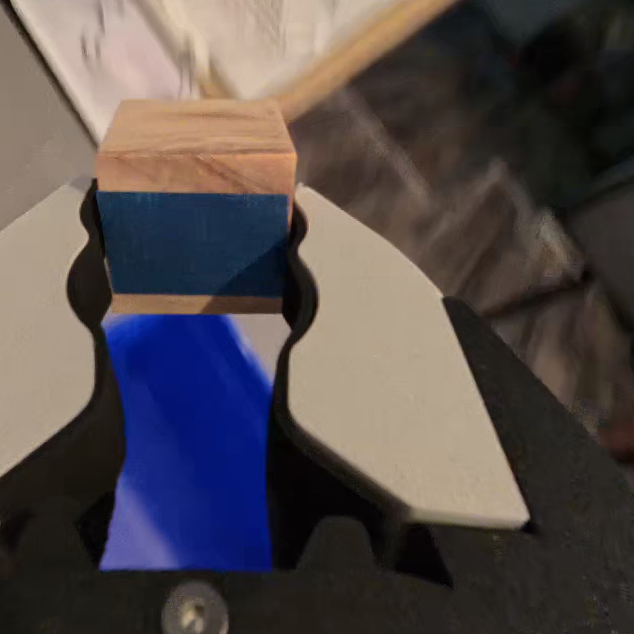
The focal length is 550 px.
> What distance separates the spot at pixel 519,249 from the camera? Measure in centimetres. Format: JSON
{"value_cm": 348.3}
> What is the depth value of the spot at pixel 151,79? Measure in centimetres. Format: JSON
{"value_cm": 52.2}
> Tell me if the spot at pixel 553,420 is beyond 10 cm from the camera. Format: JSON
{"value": false}
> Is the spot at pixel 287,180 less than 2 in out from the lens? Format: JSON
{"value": false}
